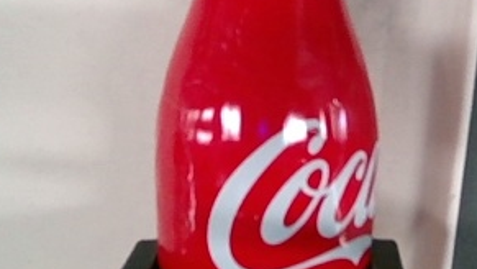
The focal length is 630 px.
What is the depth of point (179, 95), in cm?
13.2
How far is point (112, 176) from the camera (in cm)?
19.6
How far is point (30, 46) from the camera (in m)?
0.191
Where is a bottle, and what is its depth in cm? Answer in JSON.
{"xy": [266, 143], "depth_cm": 12.4}
